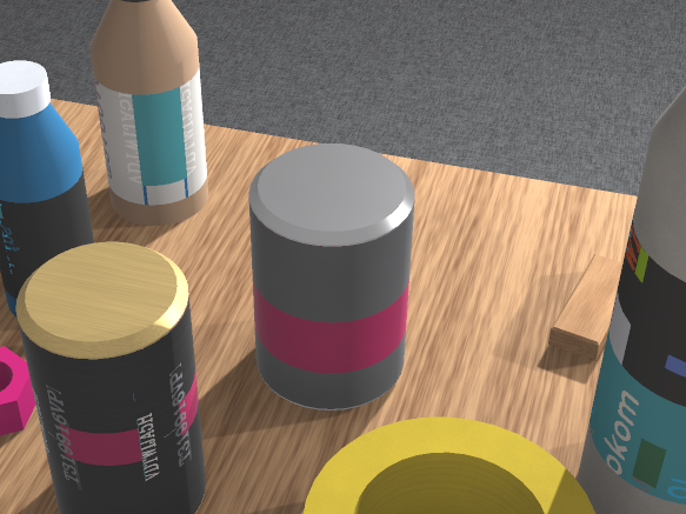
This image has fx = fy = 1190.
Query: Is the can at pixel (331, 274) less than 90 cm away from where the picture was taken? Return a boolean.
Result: True
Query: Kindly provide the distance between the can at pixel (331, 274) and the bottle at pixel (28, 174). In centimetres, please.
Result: 15.6 cm
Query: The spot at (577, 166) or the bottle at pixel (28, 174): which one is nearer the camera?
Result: The bottle at pixel (28, 174)
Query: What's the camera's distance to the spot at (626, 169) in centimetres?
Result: 202.6 cm
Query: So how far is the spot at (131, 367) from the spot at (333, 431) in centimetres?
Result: 15.0 cm
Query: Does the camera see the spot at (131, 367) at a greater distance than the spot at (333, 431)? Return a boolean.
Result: False
